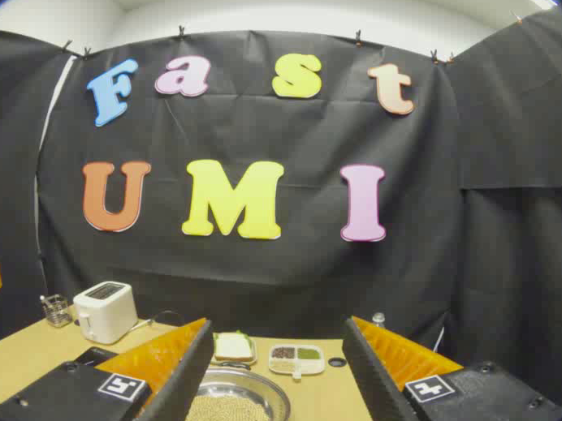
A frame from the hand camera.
[request] The pot at column 234, row 415 is how far from the camera? Report lengths in inches. No need to be exact. Number only.
[reply] 15
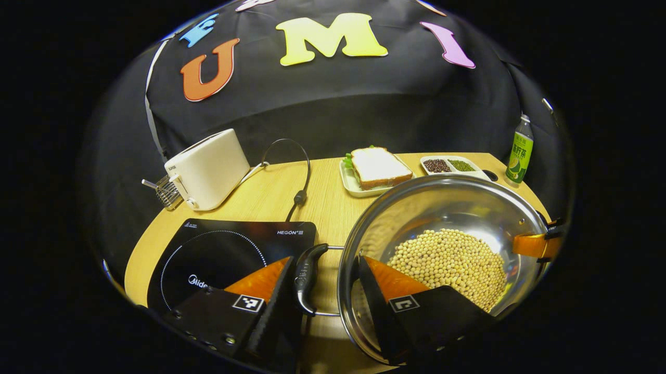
[request] The induction cooktop at column 224, row 255 is how far from the camera? Report lengths in inches. No need to be exact. Number only.
[reply] 6
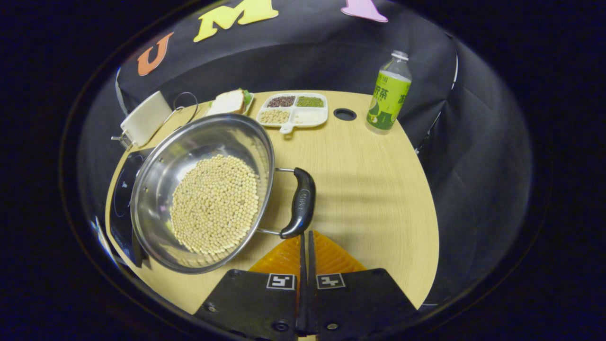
[request] The round stainless-steel pot at column 189, row 189 is how far from the camera? Report lengths in inches. No need to be exact. Number only.
[reply] 9
